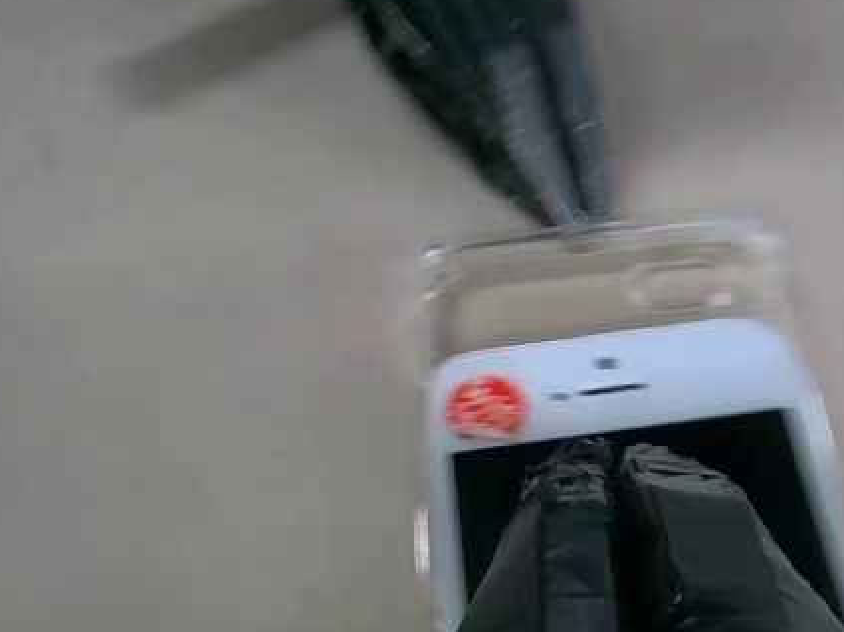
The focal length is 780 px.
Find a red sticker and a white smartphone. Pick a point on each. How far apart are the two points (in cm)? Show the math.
Red sticker: pixel (486, 405), depth ≈ 11.2 cm
White smartphone: pixel (714, 389), depth ≈ 11.4 cm
Gap across the image ≈ 3.3 cm
Depth gap = 11.4 − 11.2 = 0.2 cm
Straight-line distance = √(gap across the image² + depth gap²) = √(3.3² + 0.2²) = 3.3 cm
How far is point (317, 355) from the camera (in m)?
0.123
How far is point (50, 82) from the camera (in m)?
0.140
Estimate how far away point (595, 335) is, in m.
0.117
